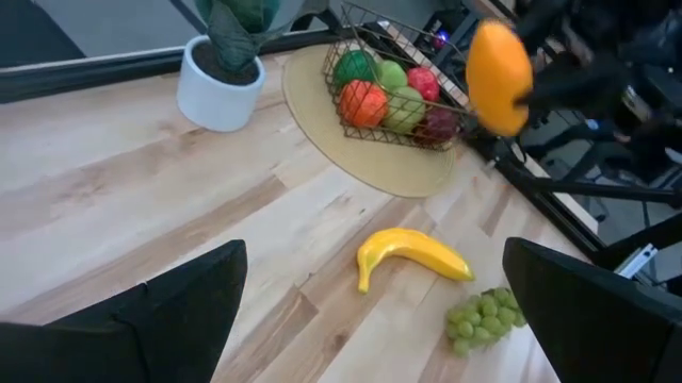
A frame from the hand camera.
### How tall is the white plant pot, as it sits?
approximately 2.6 inches

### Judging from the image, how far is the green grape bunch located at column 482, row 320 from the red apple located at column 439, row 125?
approximately 13.6 inches

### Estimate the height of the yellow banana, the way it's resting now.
approximately 1.3 inches

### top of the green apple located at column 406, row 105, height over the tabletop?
approximately 4.8 inches

